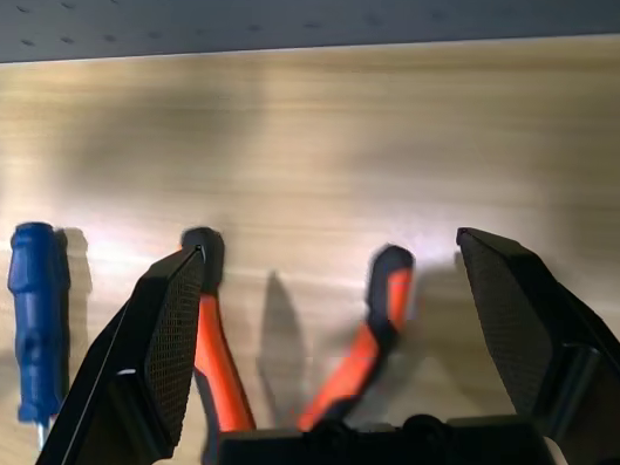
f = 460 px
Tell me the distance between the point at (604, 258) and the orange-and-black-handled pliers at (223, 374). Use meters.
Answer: About 0.148 meters.
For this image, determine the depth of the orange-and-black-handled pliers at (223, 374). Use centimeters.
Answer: 18.2 centimeters, roughly.
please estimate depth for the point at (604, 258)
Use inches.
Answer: The depth is 6.4 inches.
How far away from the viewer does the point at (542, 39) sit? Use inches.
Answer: It's about 7.1 inches away.
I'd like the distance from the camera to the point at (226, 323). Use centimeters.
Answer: Somewhere near 19.4 centimeters.
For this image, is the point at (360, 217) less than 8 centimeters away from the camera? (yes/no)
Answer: no
